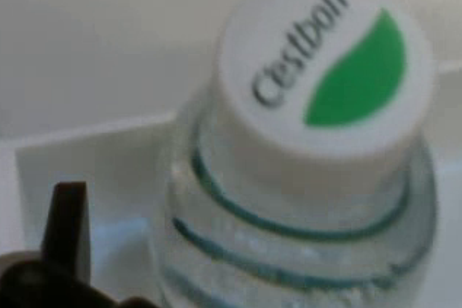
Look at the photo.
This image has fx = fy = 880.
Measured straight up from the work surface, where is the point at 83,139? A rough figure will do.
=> ~8cm
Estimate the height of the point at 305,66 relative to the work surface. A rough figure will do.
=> ~19cm
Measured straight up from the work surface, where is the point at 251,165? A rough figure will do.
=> ~18cm
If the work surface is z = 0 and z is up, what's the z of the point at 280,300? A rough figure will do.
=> ~14cm
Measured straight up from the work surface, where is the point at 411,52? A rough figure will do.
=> ~19cm
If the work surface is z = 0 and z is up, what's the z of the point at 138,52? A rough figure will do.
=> ~0cm
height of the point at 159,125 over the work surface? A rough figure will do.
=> ~8cm
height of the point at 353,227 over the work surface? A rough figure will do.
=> ~16cm
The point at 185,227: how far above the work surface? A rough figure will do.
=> ~15cm
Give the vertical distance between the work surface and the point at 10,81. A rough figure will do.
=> ~0cm
